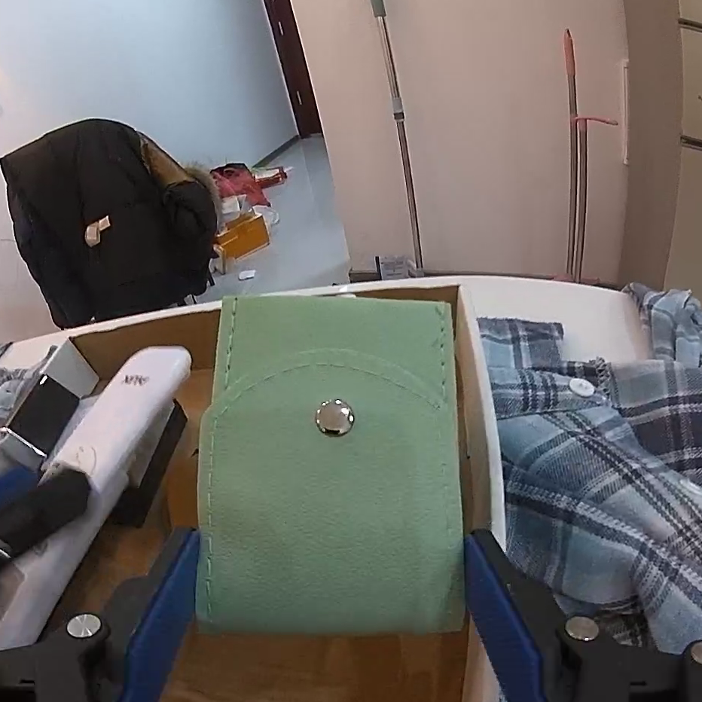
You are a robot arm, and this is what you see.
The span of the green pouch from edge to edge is 71 millimeters.
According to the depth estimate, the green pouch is 117 millimeters from the camera.
